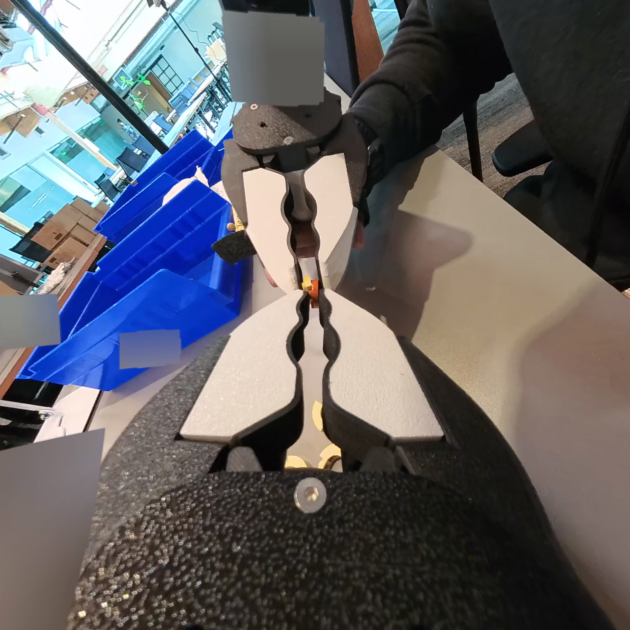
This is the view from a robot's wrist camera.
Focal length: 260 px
From the camera's viewpoint, the farther of pixel <284, 504> and pixel <72, 350> is pixel <72, 350>.
Pixel <613, 415> lies at roughly 4.8 in from the camera.
The distance between the lens and pixel <266, 365> is 3.2 in.
Between pixel <10, 52> and pixel <266, 365>, the distance is 273.9 in.
As far as I can tell, pixel <595, 49> is 5.4 in from the camera.
